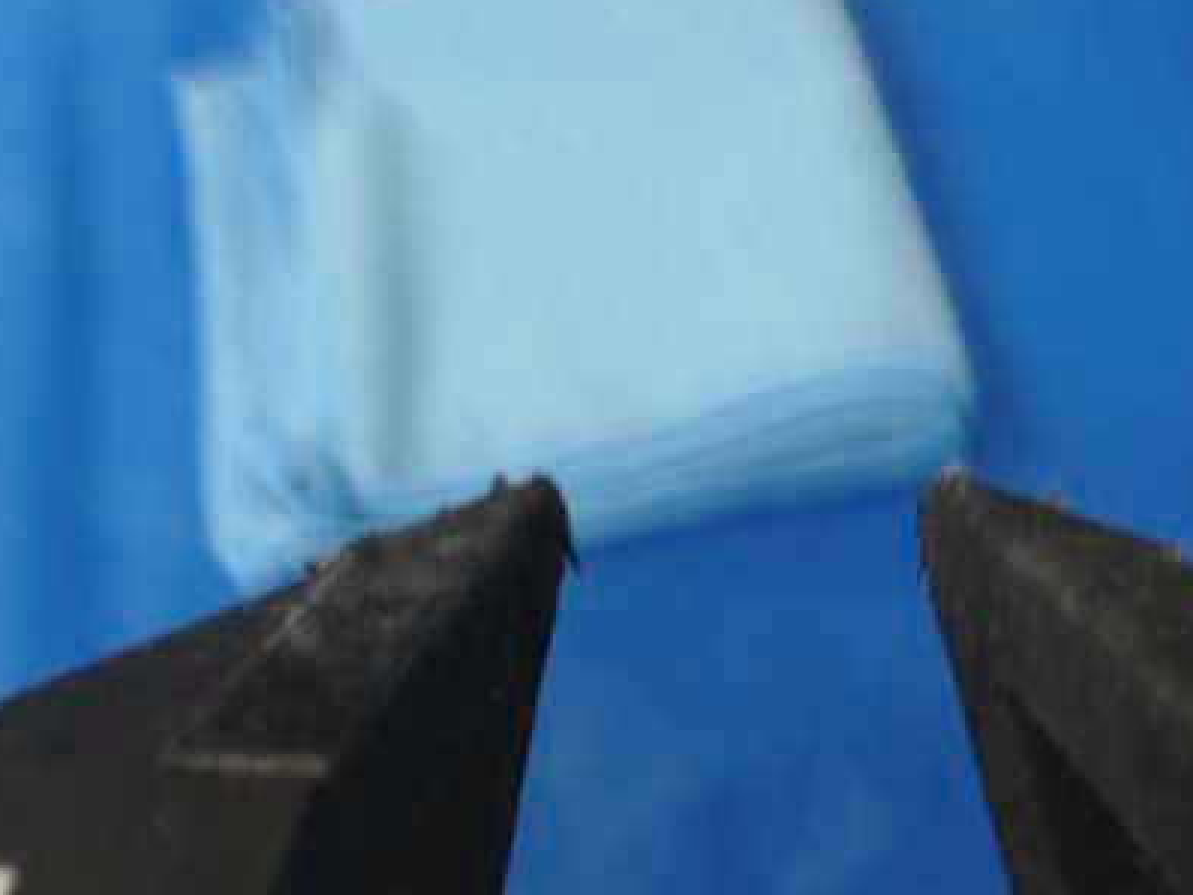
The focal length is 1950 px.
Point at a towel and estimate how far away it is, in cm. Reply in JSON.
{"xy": [566, 235], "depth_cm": 40.4}
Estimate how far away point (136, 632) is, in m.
0.360
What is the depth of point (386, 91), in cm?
43.1
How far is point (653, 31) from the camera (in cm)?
44.2
